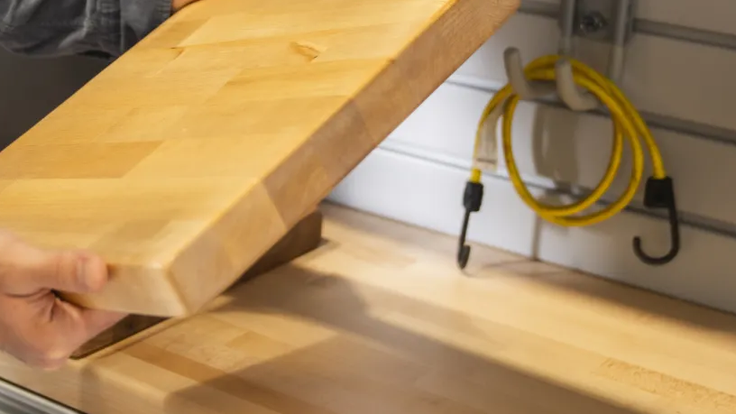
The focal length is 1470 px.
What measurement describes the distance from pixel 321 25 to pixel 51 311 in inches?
12.2

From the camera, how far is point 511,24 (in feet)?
5.04

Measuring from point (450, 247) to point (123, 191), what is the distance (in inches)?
30.1

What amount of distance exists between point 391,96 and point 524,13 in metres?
0.64

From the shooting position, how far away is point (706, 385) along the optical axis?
1.32 meters

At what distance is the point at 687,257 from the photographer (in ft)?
4.88

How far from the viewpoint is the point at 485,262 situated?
157cm

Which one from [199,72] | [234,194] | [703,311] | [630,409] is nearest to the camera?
[234,194]

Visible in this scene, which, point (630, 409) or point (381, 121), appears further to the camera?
point (630, 409)

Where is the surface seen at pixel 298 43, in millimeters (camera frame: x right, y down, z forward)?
(-48, -112, 1005)

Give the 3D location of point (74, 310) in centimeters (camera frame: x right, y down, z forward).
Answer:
(-17, 6, 83)

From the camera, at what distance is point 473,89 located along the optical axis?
1.57m

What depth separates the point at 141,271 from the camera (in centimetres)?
77

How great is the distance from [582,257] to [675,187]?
129mm

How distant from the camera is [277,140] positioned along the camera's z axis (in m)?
0.86

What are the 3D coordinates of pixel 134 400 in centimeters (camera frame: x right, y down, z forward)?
(-19, 16, 122)

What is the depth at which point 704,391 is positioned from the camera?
1307mm

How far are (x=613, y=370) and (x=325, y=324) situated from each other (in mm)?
264

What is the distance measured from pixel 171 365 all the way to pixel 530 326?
1.15 feet

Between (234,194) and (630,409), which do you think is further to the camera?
(630,409)

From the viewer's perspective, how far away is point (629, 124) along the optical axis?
57.1 inches

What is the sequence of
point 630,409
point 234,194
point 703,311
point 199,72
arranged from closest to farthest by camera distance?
point 234,194 < point 199,72 < point 630,409 < point 703,311
